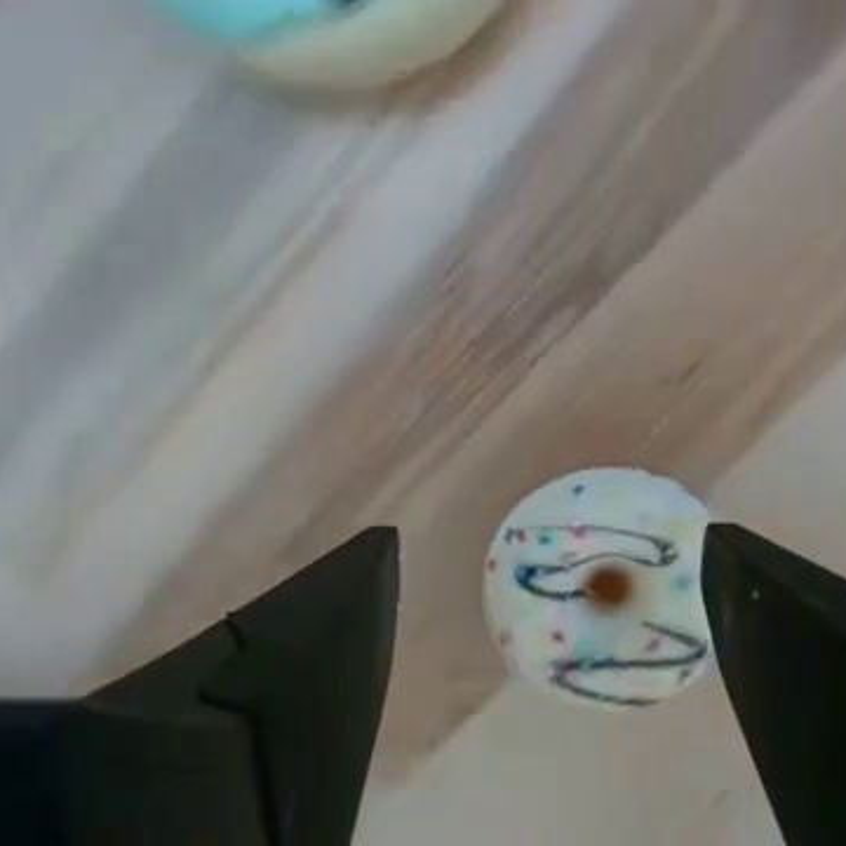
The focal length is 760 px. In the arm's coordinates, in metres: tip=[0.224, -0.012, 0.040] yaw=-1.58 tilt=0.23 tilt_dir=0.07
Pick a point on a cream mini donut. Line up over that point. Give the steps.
Cream mini donut: at (600, 616)
Going straight down, the gripper lands at: (543, 506)
Offset right in the image ≈ 0.010 m
Offset up in the image ≈ -0.019 m
Image right, in the arm's axes = (cos(yaw), sin(yaw)) = (cos(-1.58), sin(-1.58)) = (-0.009, -1.000)
Image up, in the arm's axes = (-sin(yaw), cos(yaw)) = (1.000, -0.009)
Move = offset right × image right + offset up × image up = 0.010 × (-0.009, -1.000) + (-0.019) × (1.000, -0.009) = (-0.019, -0.010) m
Goal = tip + move = (0.224, -0.012) + (-0.019, -0.010) = (0.205, -0.022) m
Distance to move = √((-0.019)² + (-0.010)²) = 0.021 m
Lined up to begin with (within 0.02 m)? 0.021 ≥ 0.02, so no
